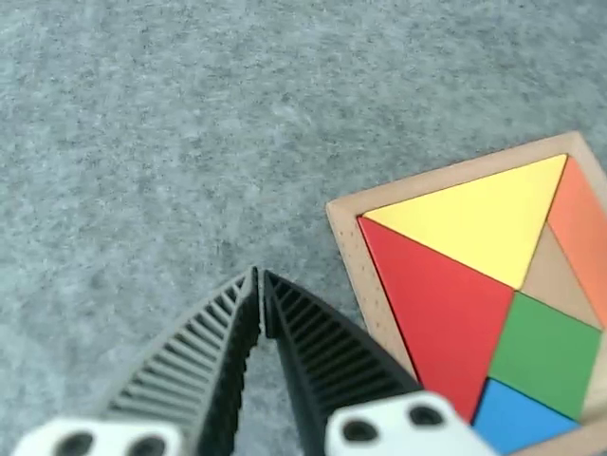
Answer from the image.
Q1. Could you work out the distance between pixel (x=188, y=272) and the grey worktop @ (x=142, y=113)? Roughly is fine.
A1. About 76 mm.

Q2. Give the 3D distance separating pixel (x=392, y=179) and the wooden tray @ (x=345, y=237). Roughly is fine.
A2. About 36 mm.

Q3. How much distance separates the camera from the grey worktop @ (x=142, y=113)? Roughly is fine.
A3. About 193 mm.

